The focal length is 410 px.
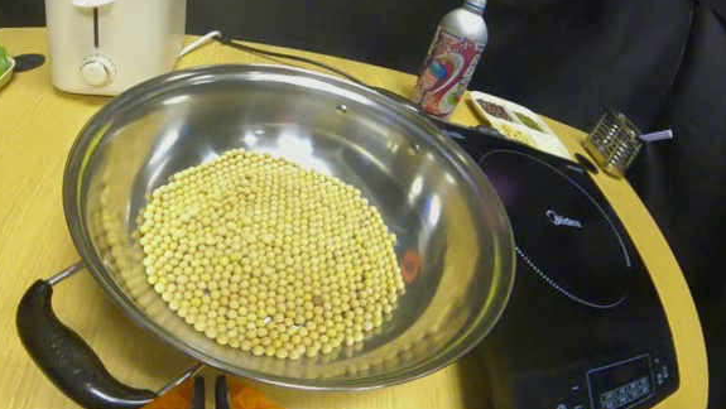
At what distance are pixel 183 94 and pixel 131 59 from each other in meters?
0.106

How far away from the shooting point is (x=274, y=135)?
0.980ft

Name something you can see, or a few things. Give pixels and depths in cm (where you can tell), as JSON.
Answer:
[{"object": "black induction cooktop", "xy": [573, 294]}, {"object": "white toaster", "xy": [114, 15], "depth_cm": 25.6}, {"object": "metal grater", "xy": [612, 139]}, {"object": "bottle", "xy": [452, 53], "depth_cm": 43.4}, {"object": "small dish", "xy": [513, 120], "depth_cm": 55.1}, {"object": "steel pot", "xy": [427, 181], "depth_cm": 29.5}]

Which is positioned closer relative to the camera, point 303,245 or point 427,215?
point 303,245

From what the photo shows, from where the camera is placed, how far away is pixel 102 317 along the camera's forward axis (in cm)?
17.2

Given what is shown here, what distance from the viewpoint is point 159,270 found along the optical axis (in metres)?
0.194

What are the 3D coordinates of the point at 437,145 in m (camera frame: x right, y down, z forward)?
(0.057, -0.048, 0.296)

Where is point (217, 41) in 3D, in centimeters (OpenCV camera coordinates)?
(-18.3, -25.9, 48.9)

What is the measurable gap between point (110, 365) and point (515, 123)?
1.859 ft

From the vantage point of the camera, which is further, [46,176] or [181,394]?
[46,176]

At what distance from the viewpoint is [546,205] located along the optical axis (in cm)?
33.7

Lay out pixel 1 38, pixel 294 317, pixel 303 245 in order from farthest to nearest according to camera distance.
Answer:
pixel 1 38, pixel 303 245, pixel 294 317

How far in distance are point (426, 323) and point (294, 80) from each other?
8.48 inches

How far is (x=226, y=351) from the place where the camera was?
0.568 ft

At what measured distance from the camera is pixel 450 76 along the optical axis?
453mm

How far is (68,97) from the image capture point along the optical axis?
298 mm

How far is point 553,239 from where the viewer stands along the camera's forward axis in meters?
0.301

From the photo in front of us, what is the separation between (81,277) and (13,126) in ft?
0.655
